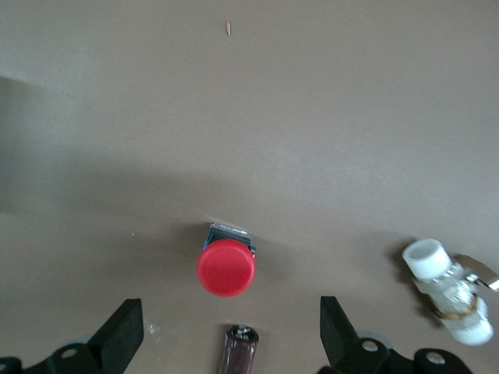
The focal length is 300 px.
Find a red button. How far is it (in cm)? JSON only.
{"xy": [226, 262], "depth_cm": 19.5}
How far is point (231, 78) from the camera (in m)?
0.263
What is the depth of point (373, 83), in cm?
27.4
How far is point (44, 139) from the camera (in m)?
0.253
